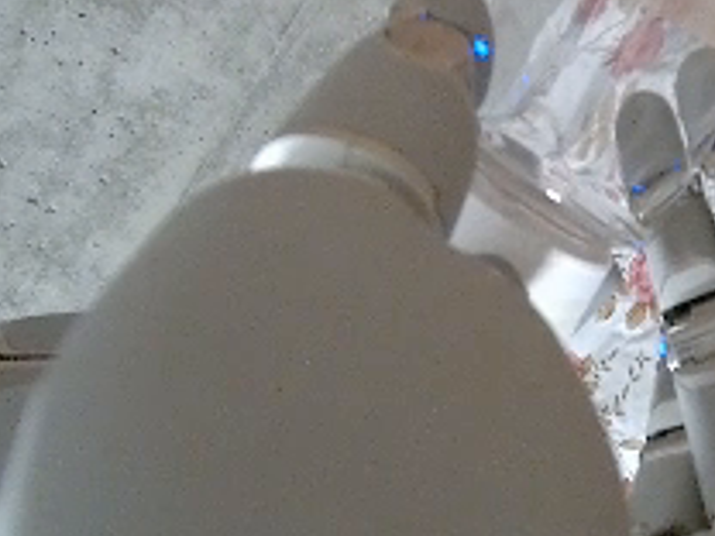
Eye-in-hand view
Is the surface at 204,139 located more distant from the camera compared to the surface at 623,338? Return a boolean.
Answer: true
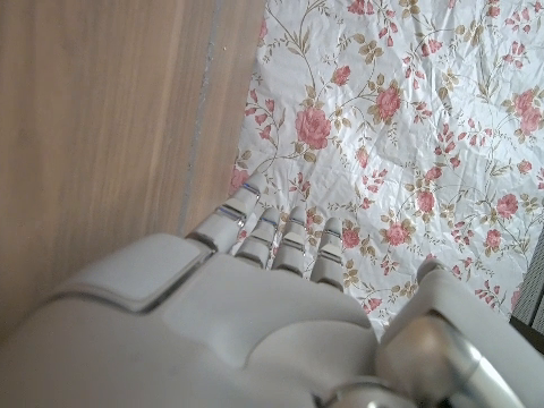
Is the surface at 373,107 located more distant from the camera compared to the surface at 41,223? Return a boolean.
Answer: true
